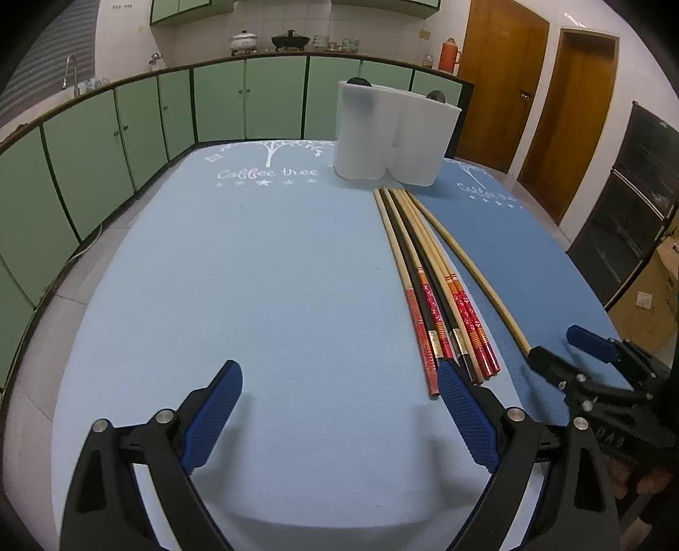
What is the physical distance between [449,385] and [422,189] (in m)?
0.284

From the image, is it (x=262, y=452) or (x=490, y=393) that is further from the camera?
(x=262, y=452)

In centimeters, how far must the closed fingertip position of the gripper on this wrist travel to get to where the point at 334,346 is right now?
2.3

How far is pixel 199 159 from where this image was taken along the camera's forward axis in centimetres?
32.6

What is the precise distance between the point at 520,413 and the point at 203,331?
17.0cm

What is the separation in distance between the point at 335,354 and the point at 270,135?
207.5 centimetres

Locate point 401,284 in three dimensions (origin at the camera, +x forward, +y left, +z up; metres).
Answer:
(0.194, -0.047, 0.003)

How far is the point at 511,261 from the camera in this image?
9.35 inches

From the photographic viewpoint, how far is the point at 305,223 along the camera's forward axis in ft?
0.765

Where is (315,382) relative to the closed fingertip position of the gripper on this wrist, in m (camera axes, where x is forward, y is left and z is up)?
(0.007, 0.013, -0.018)

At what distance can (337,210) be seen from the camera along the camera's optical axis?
253mm

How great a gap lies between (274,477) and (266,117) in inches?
83.58

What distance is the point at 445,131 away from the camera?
0.261m

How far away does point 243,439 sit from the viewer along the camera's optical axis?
11.0 centimetres

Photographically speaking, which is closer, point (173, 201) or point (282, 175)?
point (173, 201)

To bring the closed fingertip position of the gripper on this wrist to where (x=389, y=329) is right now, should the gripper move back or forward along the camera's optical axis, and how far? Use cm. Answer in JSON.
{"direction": "forward", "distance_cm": 3.6}

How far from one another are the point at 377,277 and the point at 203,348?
13.3cm

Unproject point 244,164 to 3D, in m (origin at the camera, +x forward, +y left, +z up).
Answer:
(0.314, 0.132, 0.171)

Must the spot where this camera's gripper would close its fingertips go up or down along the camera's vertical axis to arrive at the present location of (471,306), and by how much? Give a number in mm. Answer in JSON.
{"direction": "up", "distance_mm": 21}

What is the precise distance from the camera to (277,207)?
0.248m

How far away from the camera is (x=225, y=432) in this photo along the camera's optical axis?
0.110 metres

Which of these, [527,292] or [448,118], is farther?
[448,118]

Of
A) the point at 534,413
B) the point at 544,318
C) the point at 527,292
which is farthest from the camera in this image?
the point at 527,292

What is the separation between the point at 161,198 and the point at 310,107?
1.784m

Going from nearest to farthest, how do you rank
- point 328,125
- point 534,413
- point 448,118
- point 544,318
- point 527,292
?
1. point 534,413
2. point 544,318
3. point 527,292
4. point 448,118
5. point 328,125

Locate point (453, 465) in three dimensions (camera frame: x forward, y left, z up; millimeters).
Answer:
(108, -63, -97)

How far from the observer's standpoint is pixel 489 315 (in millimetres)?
183
